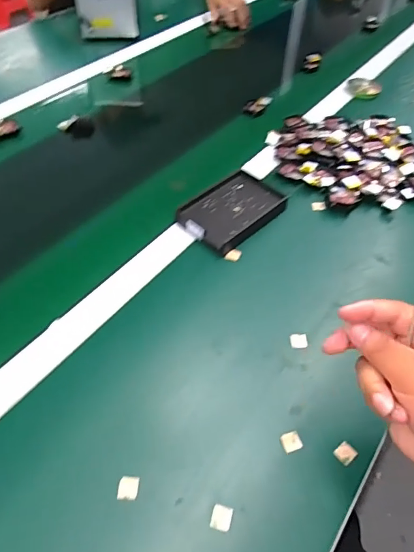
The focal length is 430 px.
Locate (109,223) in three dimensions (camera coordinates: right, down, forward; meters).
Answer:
(-0.138, -0.074, 0.616)

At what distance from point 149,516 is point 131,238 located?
1.224 feet

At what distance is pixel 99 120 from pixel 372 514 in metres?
1.342

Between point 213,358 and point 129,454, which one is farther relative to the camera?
point 213,358

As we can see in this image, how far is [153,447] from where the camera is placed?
1.291 ft

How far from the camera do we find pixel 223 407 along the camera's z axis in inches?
16.57

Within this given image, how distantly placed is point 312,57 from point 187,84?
577mm

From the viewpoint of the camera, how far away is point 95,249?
1.977 ft

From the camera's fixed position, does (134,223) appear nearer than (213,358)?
No

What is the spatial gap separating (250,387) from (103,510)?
0.565 ft

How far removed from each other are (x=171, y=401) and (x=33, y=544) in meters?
0.159

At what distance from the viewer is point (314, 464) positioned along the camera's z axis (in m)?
0.393

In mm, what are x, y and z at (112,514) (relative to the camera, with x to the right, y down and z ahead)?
(-78, 196, 357)

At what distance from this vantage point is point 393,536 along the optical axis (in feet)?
3.360

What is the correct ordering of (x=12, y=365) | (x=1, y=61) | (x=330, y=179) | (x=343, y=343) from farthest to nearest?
(x=1, y=61) → (x=330, y=179) → (x=12, y=365) → (x=343, y=343)

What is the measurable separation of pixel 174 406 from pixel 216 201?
0.296 meters

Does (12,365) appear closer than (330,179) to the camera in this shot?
Yes

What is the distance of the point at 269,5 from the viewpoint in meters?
1.205

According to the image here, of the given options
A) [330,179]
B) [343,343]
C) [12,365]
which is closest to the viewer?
[343,343]

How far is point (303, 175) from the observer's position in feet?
2.132

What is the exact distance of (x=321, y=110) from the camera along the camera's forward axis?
0.806 m

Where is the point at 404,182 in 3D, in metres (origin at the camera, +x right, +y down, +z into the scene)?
(0.294, -0.138, 0.645)

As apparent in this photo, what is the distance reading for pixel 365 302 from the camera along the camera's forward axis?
334 millimetres
